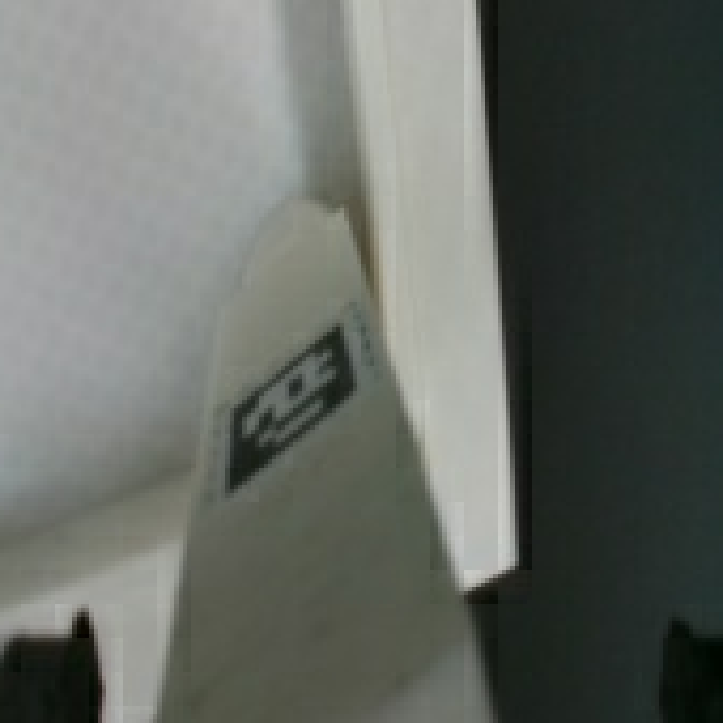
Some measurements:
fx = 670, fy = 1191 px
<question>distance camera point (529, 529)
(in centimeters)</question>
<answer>21.0 centimeters</answer>
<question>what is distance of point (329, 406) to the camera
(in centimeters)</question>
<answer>10.5 centimeters</answer>
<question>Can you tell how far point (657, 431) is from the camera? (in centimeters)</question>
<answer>21.0 centimeters</answer>
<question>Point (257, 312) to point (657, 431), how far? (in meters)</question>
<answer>0.131 meters</answer>
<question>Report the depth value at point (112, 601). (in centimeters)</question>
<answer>16.7 centimeters</answer>
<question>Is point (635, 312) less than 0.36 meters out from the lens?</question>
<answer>yep</answer>
